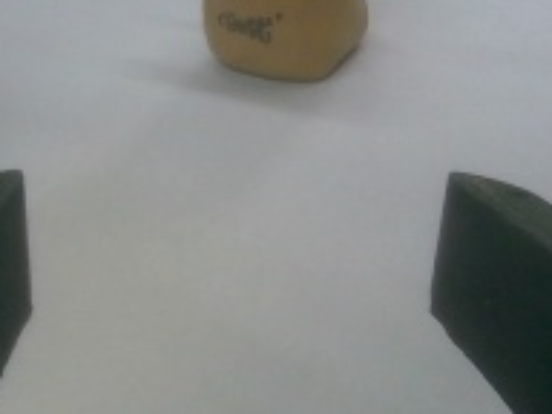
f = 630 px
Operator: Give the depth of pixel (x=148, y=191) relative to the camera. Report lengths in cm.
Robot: 27.1
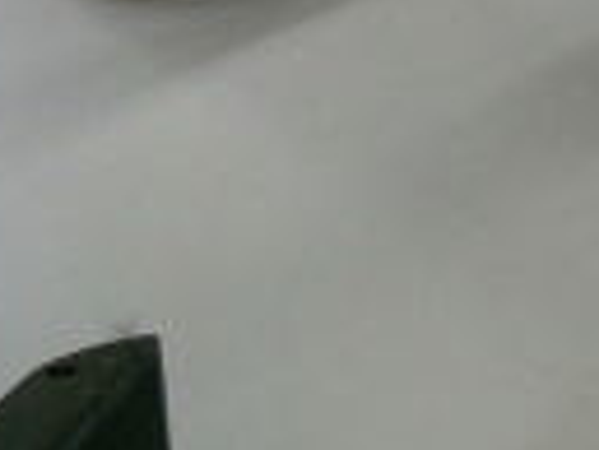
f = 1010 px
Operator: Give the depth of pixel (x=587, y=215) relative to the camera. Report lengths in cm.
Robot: 20.2
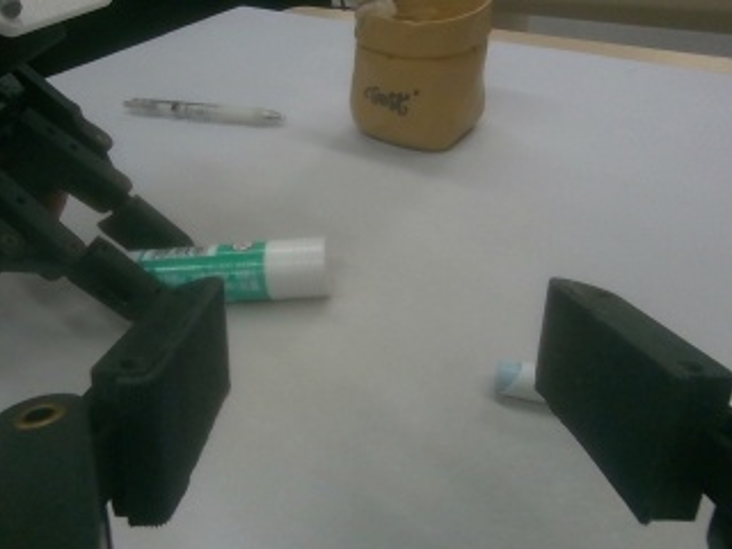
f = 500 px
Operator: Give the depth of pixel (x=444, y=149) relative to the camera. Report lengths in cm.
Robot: 31.4
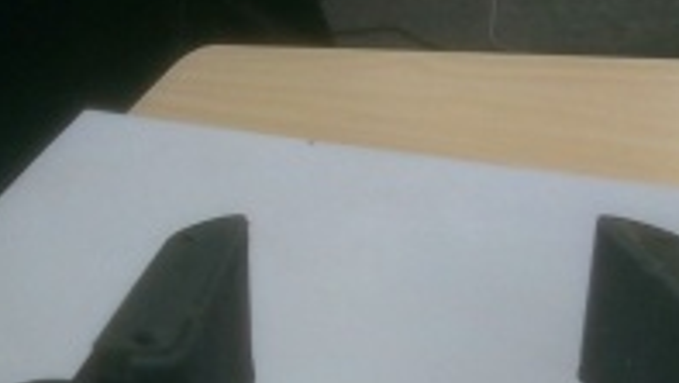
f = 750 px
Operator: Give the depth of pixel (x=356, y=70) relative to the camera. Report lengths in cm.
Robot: 44.7
